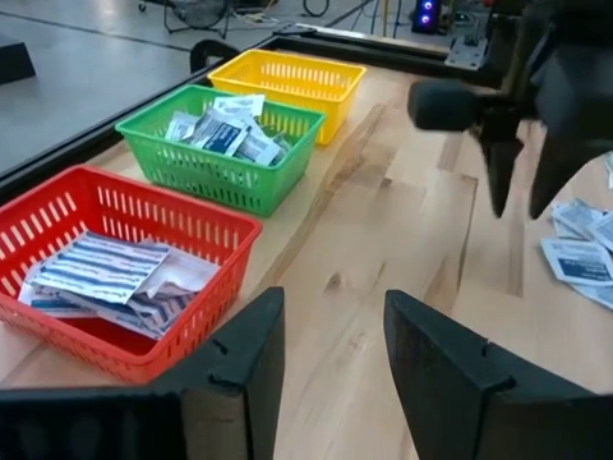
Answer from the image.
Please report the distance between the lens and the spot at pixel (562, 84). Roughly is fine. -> Approx. 23 cm.
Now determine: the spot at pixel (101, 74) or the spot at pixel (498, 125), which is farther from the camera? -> The spot at pixel (101, 74).
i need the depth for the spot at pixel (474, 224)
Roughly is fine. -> Approx. 36 cm.
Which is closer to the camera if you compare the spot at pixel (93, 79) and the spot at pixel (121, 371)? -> The spot at pixel (121, 371).
